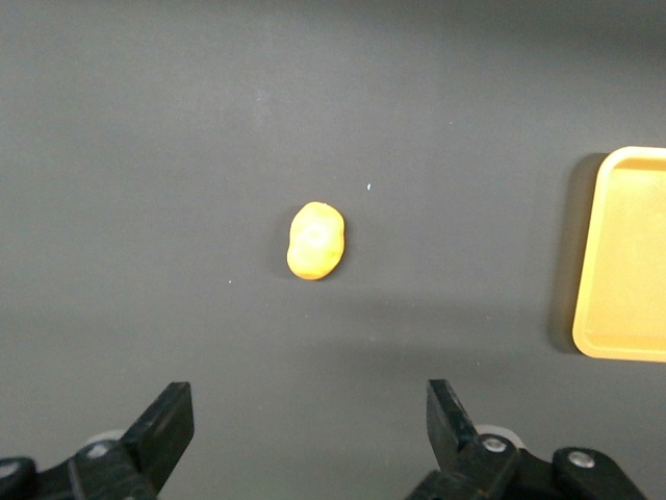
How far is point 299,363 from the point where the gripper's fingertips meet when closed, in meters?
0.39

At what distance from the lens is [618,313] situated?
52.6cm

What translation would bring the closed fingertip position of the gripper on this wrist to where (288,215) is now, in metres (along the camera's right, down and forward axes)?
(-0.050, -0.112, 0.352)

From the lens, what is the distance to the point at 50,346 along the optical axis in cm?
54.7

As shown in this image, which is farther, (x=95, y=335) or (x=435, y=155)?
(x=95, y=335)

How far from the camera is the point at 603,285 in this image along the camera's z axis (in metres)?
0.52

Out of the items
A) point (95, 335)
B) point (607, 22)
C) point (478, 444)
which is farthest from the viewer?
point (95, 335)

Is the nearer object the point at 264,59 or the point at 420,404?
the point at 264,59

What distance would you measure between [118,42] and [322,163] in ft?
0.94

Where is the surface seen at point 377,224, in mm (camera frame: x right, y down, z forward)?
(52, -38, 516)

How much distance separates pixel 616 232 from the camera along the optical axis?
0.51 meters

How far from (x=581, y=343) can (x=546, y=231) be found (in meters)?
0.15

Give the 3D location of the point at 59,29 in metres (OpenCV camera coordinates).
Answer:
(-0.333, -0.271, 0.482)

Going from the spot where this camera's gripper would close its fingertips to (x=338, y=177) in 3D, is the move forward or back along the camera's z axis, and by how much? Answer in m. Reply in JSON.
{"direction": "forward", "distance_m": 0.343}

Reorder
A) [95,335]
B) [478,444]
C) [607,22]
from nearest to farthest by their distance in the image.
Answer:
1. [478,444]
2. [607,22]
3. [95,335]

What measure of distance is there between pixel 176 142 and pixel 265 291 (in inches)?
8.62

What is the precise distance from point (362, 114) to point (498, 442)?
0.45 metres

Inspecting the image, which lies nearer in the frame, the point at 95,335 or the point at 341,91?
the point at 341,91

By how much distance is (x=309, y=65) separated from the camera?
486 mm

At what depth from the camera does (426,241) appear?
0.52 metres

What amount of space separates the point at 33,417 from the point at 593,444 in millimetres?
789

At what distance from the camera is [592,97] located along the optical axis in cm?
48.8

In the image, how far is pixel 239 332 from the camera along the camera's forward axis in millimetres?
541

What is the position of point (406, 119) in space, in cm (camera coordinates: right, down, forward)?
(8.6, -16.6, 49.5)

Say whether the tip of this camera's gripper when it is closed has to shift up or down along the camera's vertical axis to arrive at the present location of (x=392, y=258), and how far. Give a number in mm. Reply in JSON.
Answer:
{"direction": "up", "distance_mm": 57}

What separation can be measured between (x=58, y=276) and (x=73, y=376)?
0.465 feet

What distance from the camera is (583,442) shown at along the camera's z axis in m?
0.56
